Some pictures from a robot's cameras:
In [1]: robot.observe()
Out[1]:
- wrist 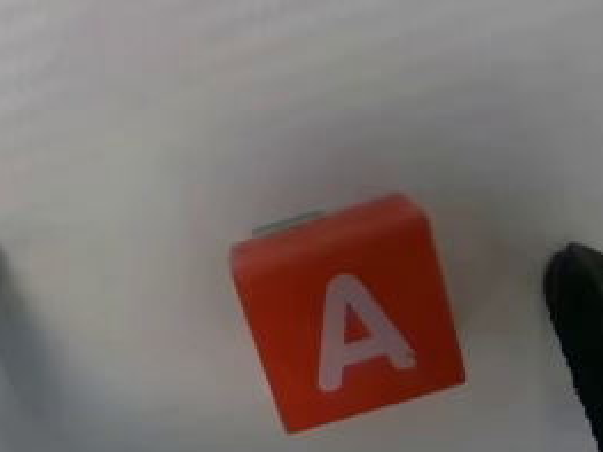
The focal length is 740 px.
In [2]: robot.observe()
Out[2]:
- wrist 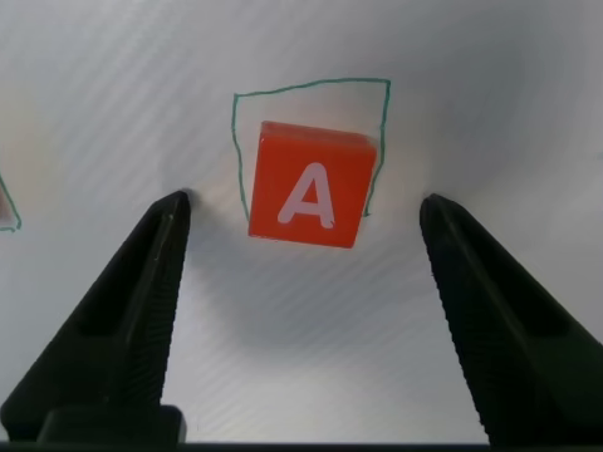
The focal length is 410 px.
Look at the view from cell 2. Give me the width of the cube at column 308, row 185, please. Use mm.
29 millimetres
